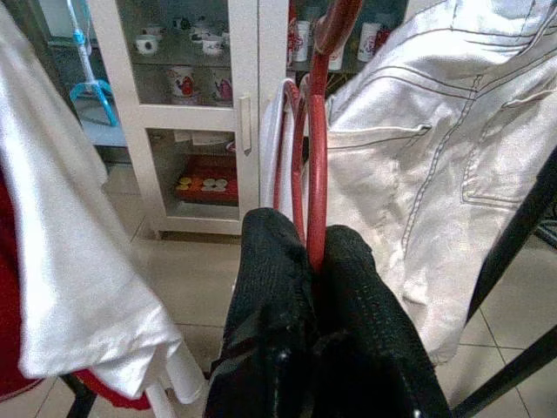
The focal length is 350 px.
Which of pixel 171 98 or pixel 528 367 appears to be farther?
pixel 171 98

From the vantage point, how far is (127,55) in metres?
0.794

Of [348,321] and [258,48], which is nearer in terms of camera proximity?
[348,321]

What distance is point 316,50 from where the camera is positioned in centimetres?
8.6

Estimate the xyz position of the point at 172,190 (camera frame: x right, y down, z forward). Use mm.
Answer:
(-324, -41, 1090)

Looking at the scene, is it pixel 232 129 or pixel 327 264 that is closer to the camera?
pixel 327 264

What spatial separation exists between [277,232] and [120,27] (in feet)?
2.808

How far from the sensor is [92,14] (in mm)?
731

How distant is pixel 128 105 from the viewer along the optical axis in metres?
0.871

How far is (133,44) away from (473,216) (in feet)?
2.648

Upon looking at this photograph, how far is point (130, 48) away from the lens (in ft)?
2.658

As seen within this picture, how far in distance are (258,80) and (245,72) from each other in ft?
0.109

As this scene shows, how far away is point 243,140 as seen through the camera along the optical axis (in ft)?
2.877

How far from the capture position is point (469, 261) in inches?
13.72

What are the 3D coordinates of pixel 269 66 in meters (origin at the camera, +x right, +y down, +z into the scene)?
(-0.017, -0.301, 0.770)

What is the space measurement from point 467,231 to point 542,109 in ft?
0.399

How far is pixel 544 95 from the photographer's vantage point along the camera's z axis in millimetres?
261
